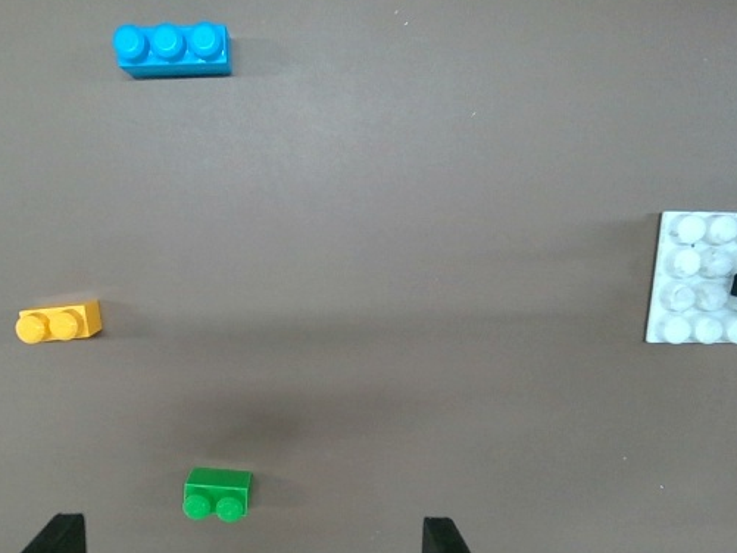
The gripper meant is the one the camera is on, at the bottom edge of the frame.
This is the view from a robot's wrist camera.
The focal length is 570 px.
How much does the wrist need to advance for the fingertips to be even with the green brick at pixel (218, 491), in centimetres?
around 38.6 cm
How much does the wrist need to advance for the fingertips to be even with the blue brick at pixel (162, 50), in centimetres?
around 33.7 cm
How much does the wrist need to advance for the fingertips to be even with the yellow block, in centimetres?
around 35.6 cm
